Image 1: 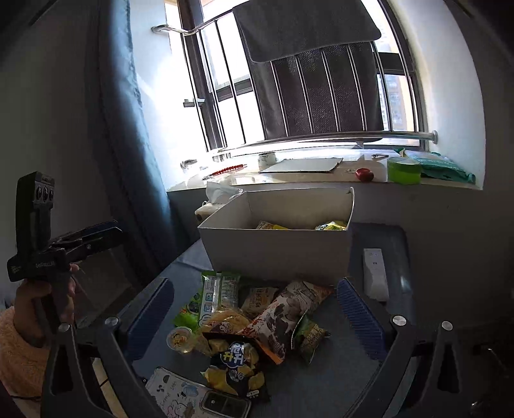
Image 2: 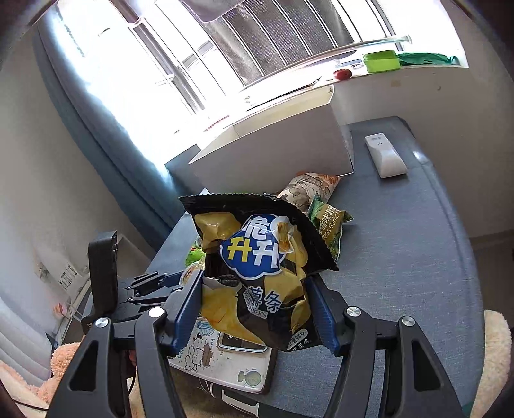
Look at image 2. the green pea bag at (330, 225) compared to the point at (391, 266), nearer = the point at (391, 266)
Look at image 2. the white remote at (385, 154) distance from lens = 23.0 cm
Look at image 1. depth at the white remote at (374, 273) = 29.5 cm
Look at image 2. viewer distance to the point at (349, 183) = 27.3 cm
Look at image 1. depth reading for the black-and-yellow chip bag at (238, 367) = 18.3 cm
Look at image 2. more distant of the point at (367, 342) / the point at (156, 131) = the point at (156, 131)
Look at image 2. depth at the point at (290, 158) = 29.8 cm
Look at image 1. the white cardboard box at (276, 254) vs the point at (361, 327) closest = the point at (361, 327)
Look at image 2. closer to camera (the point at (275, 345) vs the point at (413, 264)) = the point at (275, 345)
